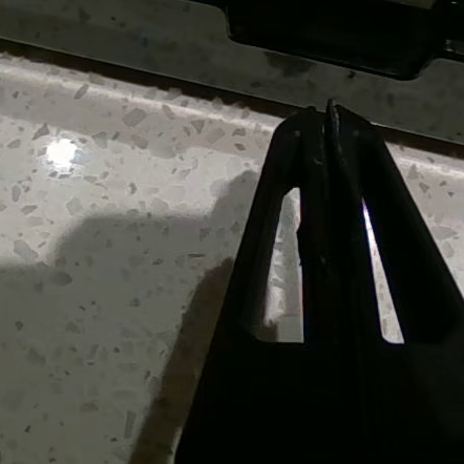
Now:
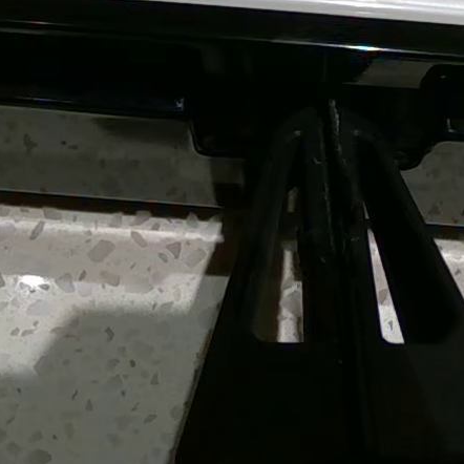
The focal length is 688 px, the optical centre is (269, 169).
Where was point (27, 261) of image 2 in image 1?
[70, 116]
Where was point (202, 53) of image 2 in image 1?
out of view
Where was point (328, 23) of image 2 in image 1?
out of view
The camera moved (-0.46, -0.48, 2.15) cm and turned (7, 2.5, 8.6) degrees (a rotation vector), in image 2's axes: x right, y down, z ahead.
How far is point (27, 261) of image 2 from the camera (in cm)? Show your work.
Match in image 1: (70, 116)
Lens distortion: small
With the camera's turn undone = (70, 116) rotated by (-7, -2.5, -8.6) degrees = (37, 233)
Parallax in y = 233 - 261 = -28 px
Pixels from centre = 233 - 169 = 64 px
Depth = (focal length × move down - pixels from centre × move ahead) / parallax = (688 × (-0.48) - 64 × 2.15) / (-28) = (-330.24 - 137.6) / (-28) = -467.84 / (-28) = 16.7 cm
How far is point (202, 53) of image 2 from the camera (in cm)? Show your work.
Match in image 1: out of view, so can't triangulate
Depth ≈ 11.6 cm
